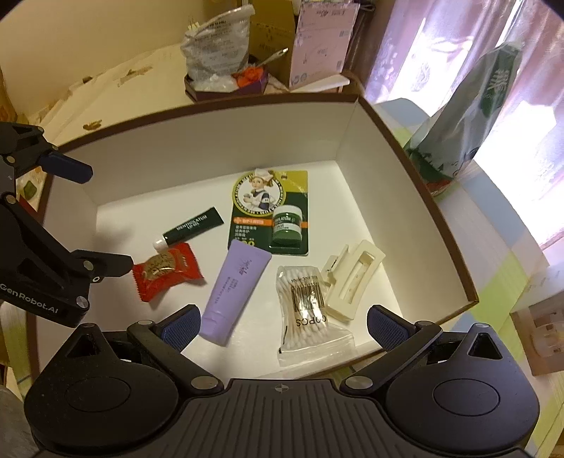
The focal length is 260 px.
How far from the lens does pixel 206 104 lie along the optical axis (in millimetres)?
226

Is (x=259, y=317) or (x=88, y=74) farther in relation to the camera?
(x=88, y=74)

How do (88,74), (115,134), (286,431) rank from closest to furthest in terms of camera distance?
(286,431)
(115,134)
(88,74)

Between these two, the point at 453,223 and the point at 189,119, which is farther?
the point at 453,223

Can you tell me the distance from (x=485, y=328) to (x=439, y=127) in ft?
0.739

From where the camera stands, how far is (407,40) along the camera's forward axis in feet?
3.123

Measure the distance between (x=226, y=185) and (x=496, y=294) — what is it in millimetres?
424

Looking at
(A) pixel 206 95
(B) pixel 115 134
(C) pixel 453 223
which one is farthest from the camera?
(A) pixel 206 95

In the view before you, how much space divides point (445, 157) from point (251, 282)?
0.851 feet

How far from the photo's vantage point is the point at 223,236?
11.61 inches

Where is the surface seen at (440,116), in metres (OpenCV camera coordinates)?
(0.159, -0.128, 0.203)

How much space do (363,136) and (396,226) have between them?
109 mm

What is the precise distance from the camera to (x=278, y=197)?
31.9 centimetres

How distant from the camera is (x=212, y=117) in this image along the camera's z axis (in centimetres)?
24.0

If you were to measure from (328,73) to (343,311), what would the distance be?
1189 mm

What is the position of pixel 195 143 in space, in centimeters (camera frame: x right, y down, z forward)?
(-9.3, -11.1, 26.5)

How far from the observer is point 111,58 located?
919 millimetres

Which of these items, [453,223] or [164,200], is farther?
[453,223]

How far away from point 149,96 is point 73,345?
1.101 m

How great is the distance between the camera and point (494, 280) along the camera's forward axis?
303 mm

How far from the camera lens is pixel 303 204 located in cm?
31.8

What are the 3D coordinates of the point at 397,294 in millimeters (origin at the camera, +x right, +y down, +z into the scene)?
(133, 55, 273)

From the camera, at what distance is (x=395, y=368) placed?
2.43 inches
